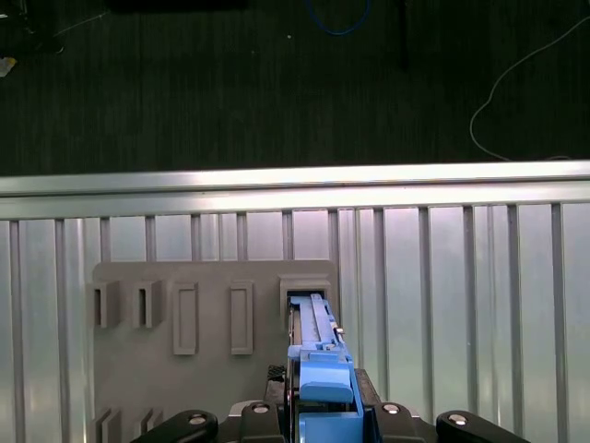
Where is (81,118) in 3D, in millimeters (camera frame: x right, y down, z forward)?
(-659, -331, 1112)

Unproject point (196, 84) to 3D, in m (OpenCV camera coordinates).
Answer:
(-0.303, -0.434, 1.114)

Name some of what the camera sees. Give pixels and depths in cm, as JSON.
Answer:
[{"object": "disk", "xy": [318, 370], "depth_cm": 13.0}, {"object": "plate", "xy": [213, 278], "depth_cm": 30.7}]

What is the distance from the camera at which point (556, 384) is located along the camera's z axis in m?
0.321

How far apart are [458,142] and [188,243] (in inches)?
41.27

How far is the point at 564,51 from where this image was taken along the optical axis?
1149 millimetres

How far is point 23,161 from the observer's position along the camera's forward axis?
3.661 feet

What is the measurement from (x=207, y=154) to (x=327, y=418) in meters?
1.075

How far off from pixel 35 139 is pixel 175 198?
109.0 cm

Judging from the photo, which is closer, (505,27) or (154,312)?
(154,312)

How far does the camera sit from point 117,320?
11.93 inches

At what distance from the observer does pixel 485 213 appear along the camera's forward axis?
1.053ft

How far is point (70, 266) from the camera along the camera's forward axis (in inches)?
12.35

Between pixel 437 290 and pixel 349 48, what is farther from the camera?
pixel 349 48

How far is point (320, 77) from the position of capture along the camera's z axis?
3.683 ft

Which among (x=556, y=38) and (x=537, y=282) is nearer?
(x=537, y=282)

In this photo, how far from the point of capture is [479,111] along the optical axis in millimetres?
1135

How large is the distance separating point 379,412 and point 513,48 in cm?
138.1
